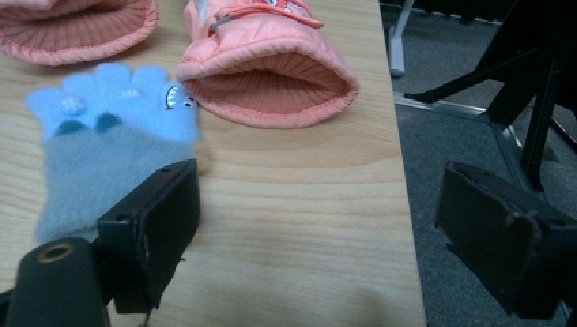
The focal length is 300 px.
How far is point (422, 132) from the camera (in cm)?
113.2
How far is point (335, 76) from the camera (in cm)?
16.3
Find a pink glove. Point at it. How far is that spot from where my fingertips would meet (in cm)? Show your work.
Where the fingertips would meet: pixel (311, 180), depth ~ 11.2 cm
Pink glove: pixel (271, 37), depth ~ 14.3 cm
Forward = object depth - fingertip depth = 14.3 - 11.2 = 3.1 cm
Right of the fingertips ~ -1.7 cm
Down from the fingertips ~ -6.7 cm
Total distance = sqrt(forward**2 + right**2 + down**2) = sqrt(3.1**2 + (-1.7)**2 + (-6.7)**2) = 7.6 cm
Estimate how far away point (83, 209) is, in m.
0.110
